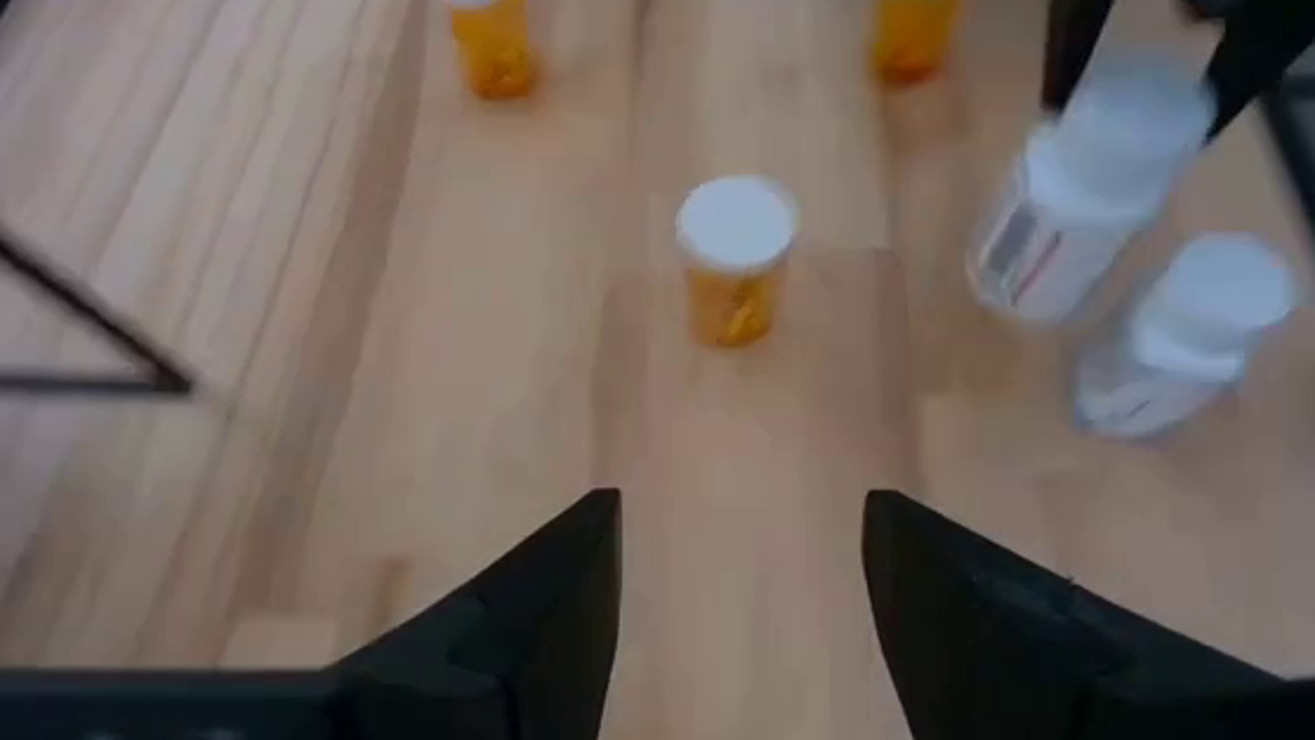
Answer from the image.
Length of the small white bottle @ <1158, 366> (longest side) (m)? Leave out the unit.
0.091

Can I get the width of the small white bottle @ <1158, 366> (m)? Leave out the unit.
0.044

